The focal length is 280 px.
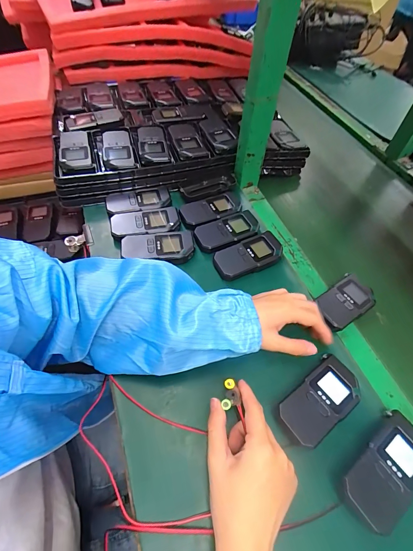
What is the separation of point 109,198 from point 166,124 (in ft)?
0.709

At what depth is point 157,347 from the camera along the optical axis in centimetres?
32.9

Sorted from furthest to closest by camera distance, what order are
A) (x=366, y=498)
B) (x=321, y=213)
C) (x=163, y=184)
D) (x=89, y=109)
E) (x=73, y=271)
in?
(x=321, y=213)
(x=89, y=109)
(x=163, y=184)
(x=73, y=271)
(x=366, y=498)

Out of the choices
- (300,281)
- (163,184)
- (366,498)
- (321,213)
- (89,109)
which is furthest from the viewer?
(321,213)

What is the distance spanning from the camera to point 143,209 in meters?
0.505

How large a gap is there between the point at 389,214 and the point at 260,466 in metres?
0.650

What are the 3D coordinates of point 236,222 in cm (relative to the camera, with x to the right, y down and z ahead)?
(5.2, -9.3, 49.9)

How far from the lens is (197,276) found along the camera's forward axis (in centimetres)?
47.1

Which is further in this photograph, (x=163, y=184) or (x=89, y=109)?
(x=89, y=109)

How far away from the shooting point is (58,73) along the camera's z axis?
72.9 centimetres

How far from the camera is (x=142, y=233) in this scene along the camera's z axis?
47.1cm

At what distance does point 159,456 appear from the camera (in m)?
0.315

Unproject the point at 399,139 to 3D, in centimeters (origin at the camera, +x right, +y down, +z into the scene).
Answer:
(43.4, -30.5, 64.0)

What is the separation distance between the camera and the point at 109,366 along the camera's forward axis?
0.354m

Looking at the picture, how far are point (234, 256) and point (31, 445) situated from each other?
34.1cm

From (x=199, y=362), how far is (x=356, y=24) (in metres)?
1.110

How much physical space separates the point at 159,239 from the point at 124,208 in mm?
98

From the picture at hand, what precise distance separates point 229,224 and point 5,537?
1.492ft

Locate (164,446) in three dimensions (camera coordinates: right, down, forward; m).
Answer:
(-0.047, 0.191, 0.318)

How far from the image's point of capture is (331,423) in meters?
0.317

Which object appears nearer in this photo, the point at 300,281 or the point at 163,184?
the point at 300,281

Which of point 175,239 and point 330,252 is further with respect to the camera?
point 330,252

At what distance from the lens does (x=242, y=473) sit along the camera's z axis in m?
0.257
